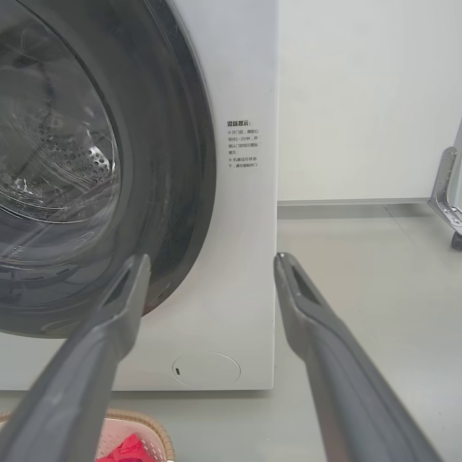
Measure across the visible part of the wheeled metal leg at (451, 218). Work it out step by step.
Physical size ~ 24.8 cm
Edges: (440, 164), (459, 250)
Size in pixels = sqrt((459 - 440)**2 + (250 - 164)**2) = 88 px
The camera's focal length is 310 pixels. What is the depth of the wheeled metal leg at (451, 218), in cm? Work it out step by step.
Depth = focal length * physical size / size in pixels = 310 * 24.8 / 88 = 87.4 cm
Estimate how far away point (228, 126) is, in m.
0.277
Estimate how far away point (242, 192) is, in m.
0.312
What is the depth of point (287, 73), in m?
0.755
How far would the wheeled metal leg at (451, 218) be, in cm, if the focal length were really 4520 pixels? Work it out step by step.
Depth = focal length * physical size / size in pixels = 4520 * 24.8 / 88 = 1273.8 cm
